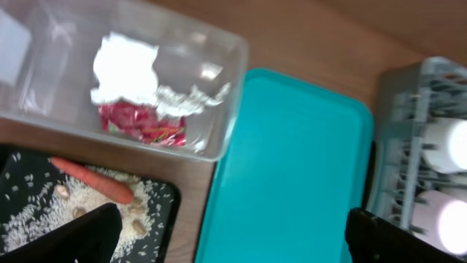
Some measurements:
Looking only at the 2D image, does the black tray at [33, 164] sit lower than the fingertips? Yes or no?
No.

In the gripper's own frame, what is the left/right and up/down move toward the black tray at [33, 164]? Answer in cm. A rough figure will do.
Left by 30 cm; down by 12 cm.

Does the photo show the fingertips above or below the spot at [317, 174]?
Below.

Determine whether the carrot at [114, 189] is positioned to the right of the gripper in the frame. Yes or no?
No.

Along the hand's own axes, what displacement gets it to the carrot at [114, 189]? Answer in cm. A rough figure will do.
Left by 18 cm; down by 16 cm; forward by 21 cm.

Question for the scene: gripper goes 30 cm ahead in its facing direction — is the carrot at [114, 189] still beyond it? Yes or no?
No.

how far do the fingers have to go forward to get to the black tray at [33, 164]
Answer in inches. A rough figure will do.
9 in.

